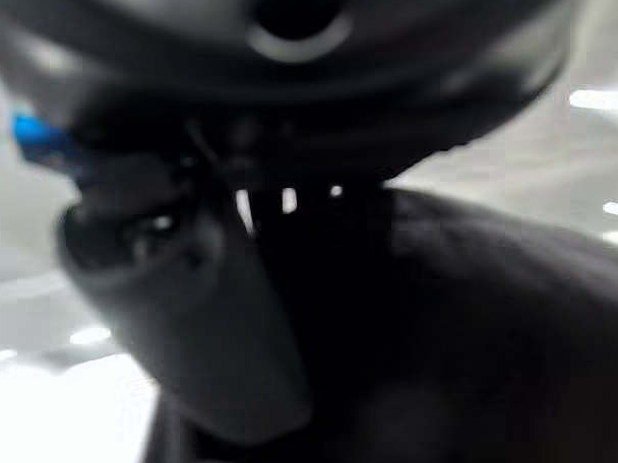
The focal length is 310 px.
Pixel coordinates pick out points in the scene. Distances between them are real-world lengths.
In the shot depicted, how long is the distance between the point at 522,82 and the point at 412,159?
2.9 cm

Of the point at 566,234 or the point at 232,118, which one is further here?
the point at 566,234

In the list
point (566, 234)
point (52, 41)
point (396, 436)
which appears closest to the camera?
point (52, 41)

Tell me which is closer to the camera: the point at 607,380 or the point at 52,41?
the point at 52,41

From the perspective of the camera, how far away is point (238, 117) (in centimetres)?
6.2

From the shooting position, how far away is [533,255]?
93 millimetres

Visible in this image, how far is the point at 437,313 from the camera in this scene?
83 mm

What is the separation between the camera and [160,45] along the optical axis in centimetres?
5.1

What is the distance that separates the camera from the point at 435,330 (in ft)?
0.264

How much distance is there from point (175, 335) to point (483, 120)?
0.286 ft

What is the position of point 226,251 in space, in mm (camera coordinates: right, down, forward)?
(-17, 4, 62)

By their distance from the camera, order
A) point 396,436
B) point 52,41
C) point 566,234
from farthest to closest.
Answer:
point 566,234 → point 396,436 → point 52,41

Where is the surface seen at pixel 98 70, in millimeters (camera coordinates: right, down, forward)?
(-35, -27, 51)

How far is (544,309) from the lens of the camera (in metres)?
0.082

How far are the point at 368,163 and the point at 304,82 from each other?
32mm

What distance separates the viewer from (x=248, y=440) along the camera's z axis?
7.5 cm

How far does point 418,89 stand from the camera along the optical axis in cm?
6.3

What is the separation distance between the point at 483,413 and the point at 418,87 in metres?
0.074

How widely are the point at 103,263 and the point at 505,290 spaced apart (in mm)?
97

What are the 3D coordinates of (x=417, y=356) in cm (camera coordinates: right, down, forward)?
(2.8, 3.2, 7.7)

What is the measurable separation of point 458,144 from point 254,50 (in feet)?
0.200

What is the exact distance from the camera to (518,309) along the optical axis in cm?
8.2

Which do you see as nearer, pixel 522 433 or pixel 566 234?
pixel 522 433
